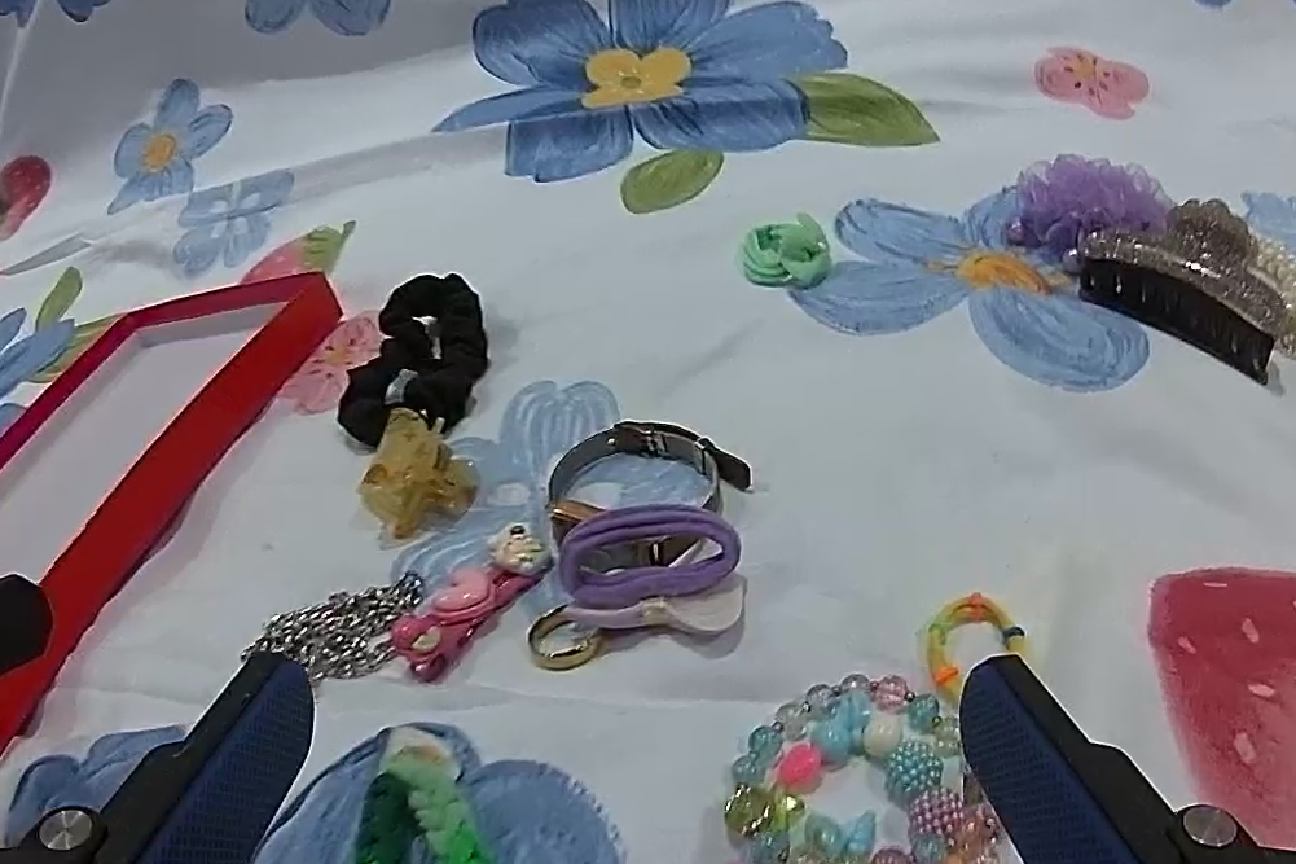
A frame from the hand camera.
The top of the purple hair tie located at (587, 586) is 2.0 centimeters above the bed.
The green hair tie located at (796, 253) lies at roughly 33.4 centimeters from the camera.
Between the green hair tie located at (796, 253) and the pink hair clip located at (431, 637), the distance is 21.9 centimeters.
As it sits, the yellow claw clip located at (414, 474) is 1.8 centimeters tall.
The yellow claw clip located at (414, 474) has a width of 3.6 centimeters.
